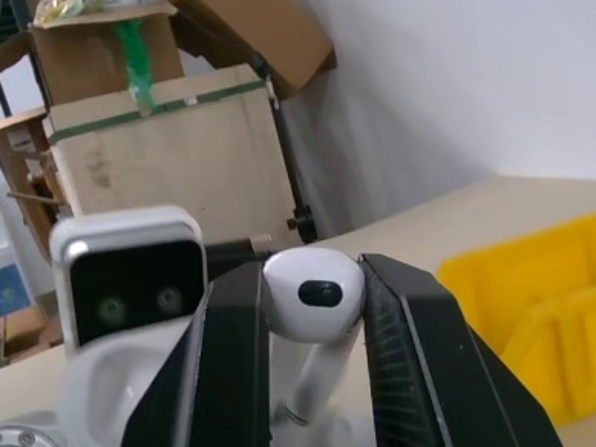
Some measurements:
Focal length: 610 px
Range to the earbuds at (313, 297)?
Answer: Around 9.6 cm
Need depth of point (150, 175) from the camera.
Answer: Around 102.2 cm
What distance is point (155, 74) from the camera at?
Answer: Around 102.6 cm
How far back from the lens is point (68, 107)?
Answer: Around 95.9 cm
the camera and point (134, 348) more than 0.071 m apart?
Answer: Yes
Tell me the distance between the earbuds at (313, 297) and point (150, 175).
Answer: Around 96.4 cm
